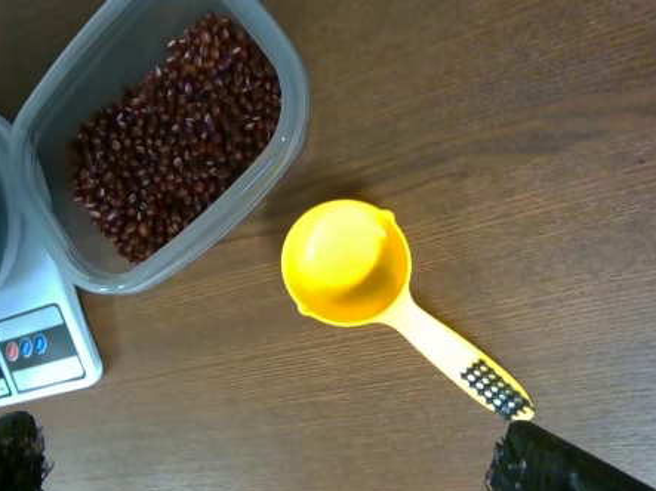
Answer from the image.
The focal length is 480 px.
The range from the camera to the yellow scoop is 25 centimetres.
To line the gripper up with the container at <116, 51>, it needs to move 8 centimetres to the left.
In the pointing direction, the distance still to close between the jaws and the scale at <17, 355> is 21 centimetres.
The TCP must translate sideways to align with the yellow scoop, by 4 centimetres to the right.
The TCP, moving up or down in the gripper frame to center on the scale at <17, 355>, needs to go 13 centimetres down.
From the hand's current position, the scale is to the left.
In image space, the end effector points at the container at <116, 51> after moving up.
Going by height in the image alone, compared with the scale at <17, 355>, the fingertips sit lower.
